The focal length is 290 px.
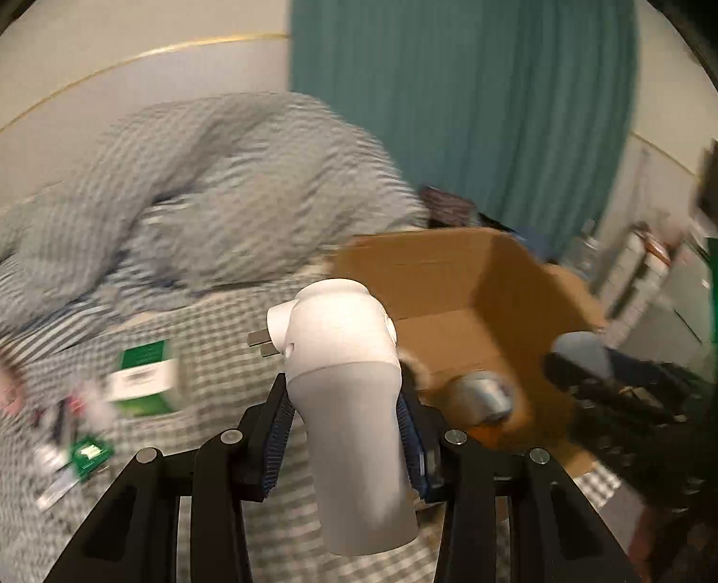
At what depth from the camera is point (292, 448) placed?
0.29 meters

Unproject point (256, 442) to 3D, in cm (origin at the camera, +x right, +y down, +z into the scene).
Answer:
(-2.9, 4.3, 7.1)

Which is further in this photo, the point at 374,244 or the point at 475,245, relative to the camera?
the point at 475,245

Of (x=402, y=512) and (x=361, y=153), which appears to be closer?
(x=402, y=512)

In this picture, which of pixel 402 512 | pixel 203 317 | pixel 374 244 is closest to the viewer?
pixel 402 512

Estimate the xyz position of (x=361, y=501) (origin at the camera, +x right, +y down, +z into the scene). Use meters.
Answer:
(0.002, 0.066, 0.075)

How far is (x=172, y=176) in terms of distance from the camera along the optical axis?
0.35 m

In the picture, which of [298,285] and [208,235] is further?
[298,285]

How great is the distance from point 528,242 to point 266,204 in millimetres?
1733

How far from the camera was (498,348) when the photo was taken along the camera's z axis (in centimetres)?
39.7

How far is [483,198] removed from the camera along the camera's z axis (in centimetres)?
212.4

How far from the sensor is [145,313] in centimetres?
42.2

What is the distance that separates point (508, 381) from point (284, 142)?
517mm

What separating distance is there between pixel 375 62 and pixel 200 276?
1.40 metres

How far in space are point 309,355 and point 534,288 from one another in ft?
1.09

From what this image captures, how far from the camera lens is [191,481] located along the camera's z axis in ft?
0.19

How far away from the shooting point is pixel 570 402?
264mm

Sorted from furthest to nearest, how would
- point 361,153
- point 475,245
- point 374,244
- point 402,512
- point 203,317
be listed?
point 361,153
point 203,317
point 475,245
point 374,244
point 402,512

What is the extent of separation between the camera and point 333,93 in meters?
1.18

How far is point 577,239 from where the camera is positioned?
133.3 centimetres

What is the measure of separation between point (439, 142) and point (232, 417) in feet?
6.19

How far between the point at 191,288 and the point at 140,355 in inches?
6.88

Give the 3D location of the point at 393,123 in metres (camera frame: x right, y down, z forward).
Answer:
(0.204, -0.954, 1.459)
